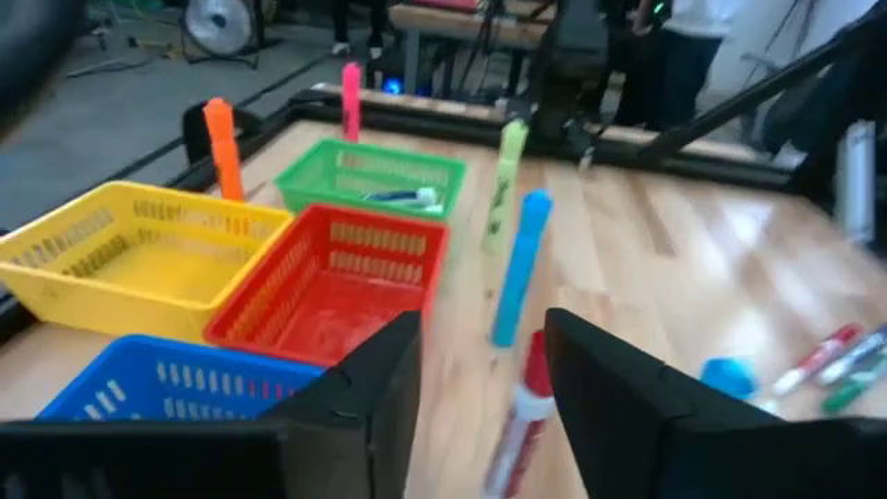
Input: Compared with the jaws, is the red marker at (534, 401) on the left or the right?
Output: right
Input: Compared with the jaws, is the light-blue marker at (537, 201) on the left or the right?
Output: right
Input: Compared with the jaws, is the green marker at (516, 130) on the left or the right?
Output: right
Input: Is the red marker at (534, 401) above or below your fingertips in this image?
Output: below
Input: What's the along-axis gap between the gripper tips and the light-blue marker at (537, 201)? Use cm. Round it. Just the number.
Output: 16
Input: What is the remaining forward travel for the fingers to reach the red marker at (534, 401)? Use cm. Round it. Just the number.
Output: 5
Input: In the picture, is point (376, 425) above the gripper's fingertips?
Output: no
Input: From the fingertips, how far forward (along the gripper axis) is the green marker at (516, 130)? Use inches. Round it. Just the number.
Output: 11
